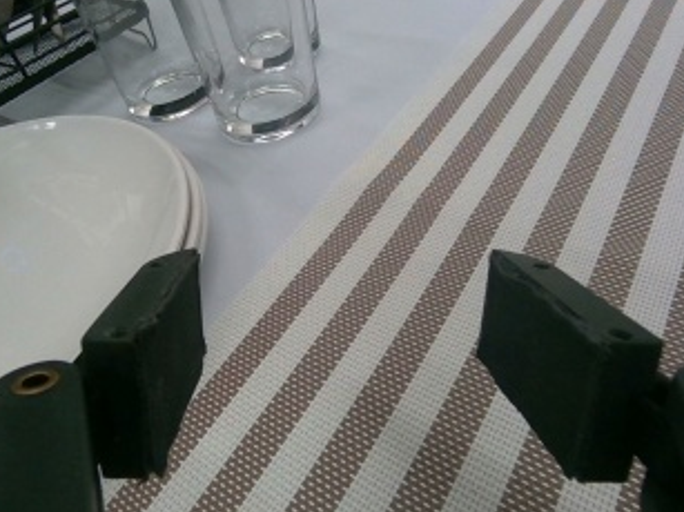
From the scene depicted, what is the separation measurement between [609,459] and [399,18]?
0.314 meters

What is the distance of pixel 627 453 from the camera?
0.240ft

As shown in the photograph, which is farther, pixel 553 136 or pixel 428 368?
pixel 553 136

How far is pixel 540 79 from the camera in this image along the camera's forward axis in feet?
0.829

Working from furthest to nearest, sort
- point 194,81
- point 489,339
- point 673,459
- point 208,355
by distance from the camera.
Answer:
point 194,81, point 208,355, point 489,339, point 673,459

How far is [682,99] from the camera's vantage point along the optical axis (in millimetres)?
226

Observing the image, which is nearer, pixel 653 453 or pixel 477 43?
pixel 653 453

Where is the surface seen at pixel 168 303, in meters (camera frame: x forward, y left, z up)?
(0.076, 0.028, -0.008)

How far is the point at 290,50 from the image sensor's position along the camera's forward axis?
22.3cm

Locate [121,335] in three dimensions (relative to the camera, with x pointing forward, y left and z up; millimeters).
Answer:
(66, 31, -11)

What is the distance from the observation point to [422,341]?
0.521 ft

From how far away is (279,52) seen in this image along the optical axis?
22.0cm

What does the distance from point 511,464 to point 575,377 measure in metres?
0.068

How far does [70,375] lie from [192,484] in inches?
3.45

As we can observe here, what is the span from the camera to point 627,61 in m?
0.253

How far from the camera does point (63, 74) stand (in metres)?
0.348

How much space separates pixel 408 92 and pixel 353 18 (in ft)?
0.364

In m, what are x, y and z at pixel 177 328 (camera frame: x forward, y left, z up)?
(0.081, 0.028, -0.012)

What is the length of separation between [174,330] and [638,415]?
70 millimetres

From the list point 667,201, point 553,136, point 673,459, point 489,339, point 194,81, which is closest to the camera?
point 673,459

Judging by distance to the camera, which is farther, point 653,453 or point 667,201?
point 667,201

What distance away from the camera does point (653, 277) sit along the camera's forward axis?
0.540ft

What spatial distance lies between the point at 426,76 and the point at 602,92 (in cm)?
8.5
